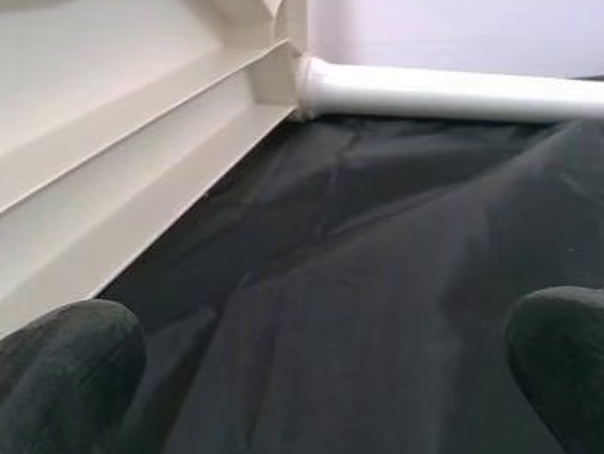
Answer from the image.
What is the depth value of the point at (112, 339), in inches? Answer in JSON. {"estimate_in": 3.4}
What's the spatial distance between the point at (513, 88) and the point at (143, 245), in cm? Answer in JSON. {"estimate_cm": 26.8}
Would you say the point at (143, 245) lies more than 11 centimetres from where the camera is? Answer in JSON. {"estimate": true}
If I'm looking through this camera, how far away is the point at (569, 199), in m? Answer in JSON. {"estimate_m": 0.336}
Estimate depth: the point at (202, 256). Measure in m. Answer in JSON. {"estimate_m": 0.293}
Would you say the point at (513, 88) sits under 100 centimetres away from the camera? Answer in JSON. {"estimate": true}
